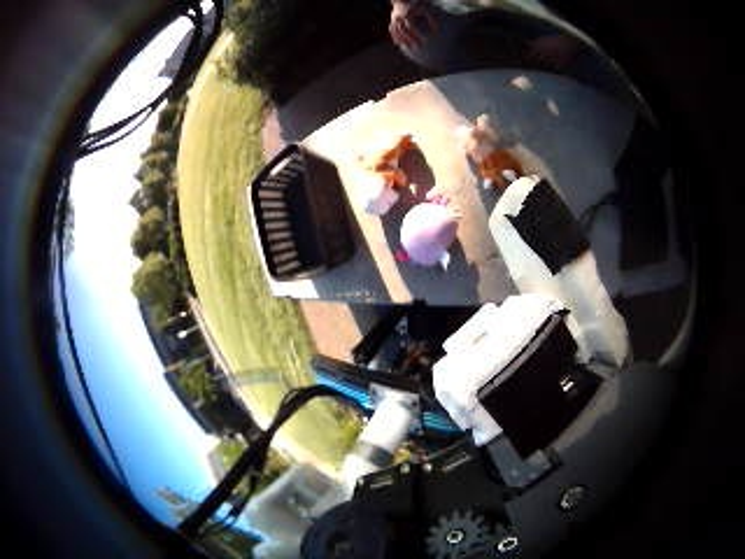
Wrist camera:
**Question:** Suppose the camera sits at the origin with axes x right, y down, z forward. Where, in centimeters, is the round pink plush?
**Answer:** (11.4, -9.1, 31.8)

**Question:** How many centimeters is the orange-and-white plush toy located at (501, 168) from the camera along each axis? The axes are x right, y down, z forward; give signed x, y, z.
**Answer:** (23.4, -19.1, 23.9)

